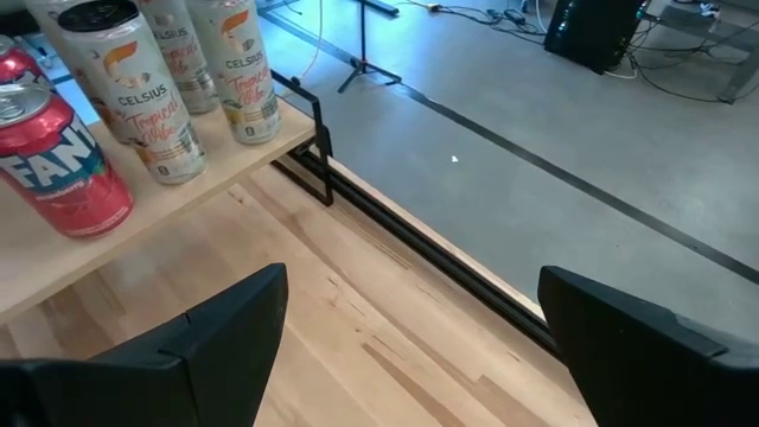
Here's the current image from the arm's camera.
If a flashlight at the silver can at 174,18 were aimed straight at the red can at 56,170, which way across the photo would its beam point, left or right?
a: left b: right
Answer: a
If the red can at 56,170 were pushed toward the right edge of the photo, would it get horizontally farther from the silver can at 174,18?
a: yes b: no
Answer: b
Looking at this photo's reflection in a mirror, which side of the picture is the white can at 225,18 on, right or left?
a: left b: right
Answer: b
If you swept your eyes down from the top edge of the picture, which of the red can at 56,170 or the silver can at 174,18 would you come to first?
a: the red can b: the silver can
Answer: b
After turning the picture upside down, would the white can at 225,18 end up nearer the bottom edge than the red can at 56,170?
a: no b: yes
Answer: b
